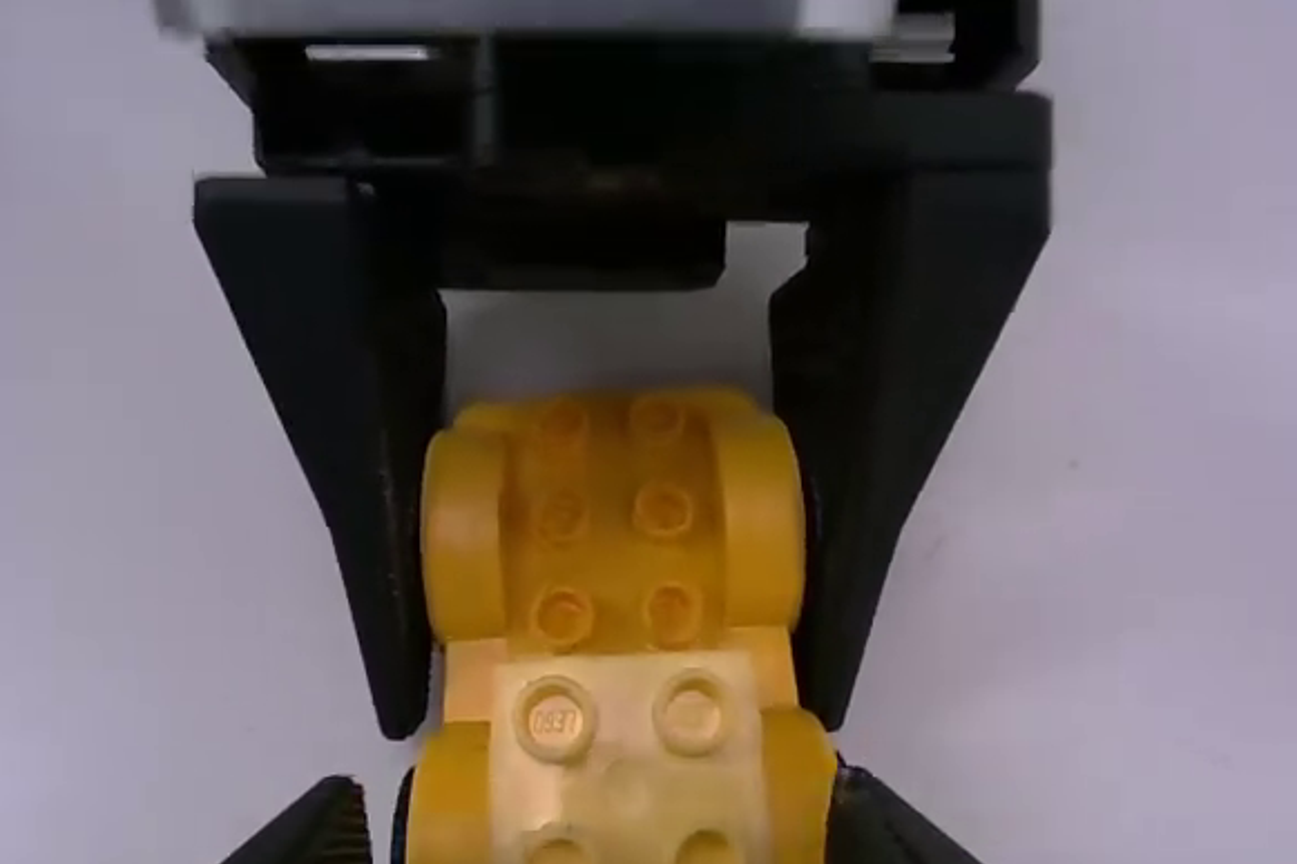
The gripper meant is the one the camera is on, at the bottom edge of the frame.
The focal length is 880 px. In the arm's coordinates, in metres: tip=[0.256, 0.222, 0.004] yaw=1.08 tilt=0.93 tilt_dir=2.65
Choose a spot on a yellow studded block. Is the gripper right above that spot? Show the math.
Yellow studded block: pixel (619, 809)
Going straight down, the gripper lands at: (597, 834)
Error right in the image ≈ 0.002 m
Error up in the image ≈ 0.002 m
Image right, in the arm's axes = (cos(yaw), sin(yaw)) = (cos(1.08), sin(1.08)) = (0.471, 0.882)
Image up, in the arm's axes = (-sin(yaw), cos(yaw)) = (-0.882, 0.471)
Move = error right * image right + error up * image up = 0.002 * (0.471, 0.882) + 0.002 * (-0.882, 0.471) = (-0.001, 0.003) m
Goal = tip + move = (0.256, 0.222) + (-0.001, 0.003) = (0.255, 0.225) m
Length of the move = sqrt((-0.001)^2 + 0.003^2) = 0.003 m
Lined up (within 0.02 m)? 0.003 < 0.02, so yes
